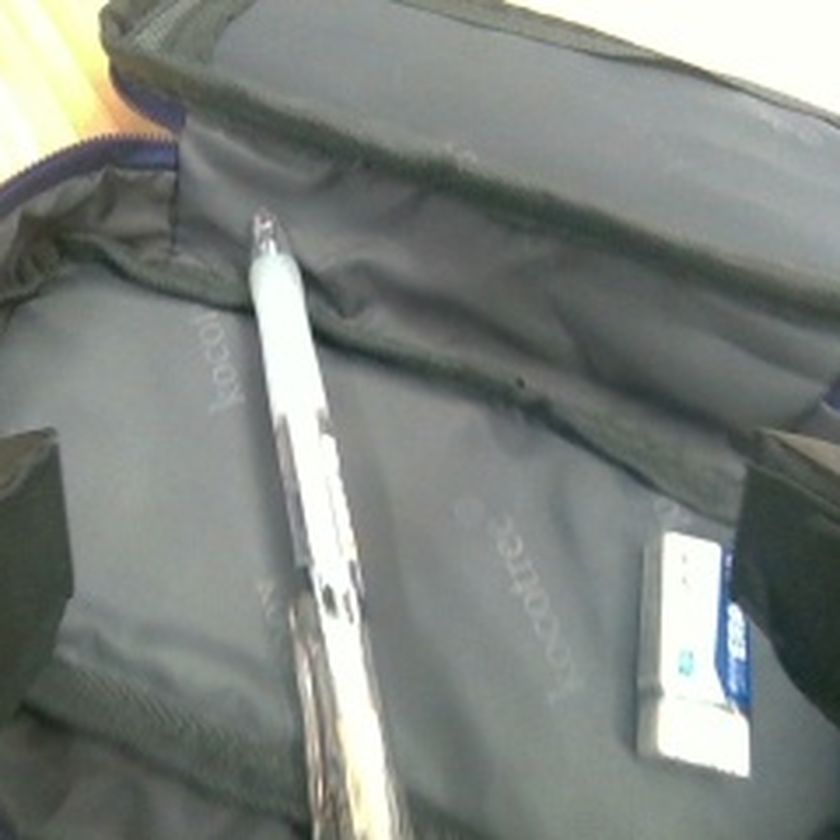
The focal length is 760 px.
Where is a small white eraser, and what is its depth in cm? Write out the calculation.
Position in the image: (694, 631)
Endpoints: (694, 537), (694, 764)
Apparent size = 764 - 537 = 227 px
True size ≈ 4.3 cm
Depth = focal length * true size / apparent size = 760 * 4.3 / 227 = 14.4 cm
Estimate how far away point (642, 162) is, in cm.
17.4
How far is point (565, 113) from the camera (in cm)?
18.5
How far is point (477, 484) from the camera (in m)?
0.167
